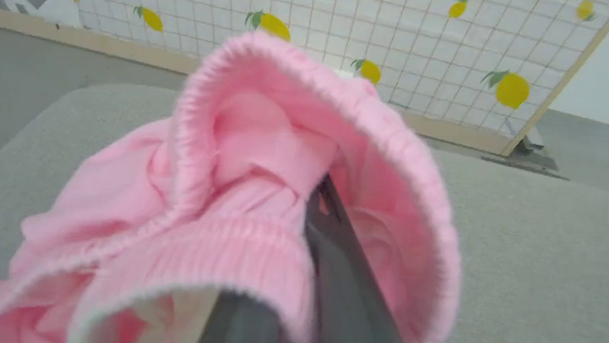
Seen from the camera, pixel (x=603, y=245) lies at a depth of 13 in.
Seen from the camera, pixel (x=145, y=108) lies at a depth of 14 in.
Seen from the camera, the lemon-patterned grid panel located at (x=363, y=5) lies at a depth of 26 in.
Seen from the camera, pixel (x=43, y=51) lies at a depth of 34 in.
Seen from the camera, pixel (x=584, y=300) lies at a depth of 11 in.
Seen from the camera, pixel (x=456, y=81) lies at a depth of 30 in.
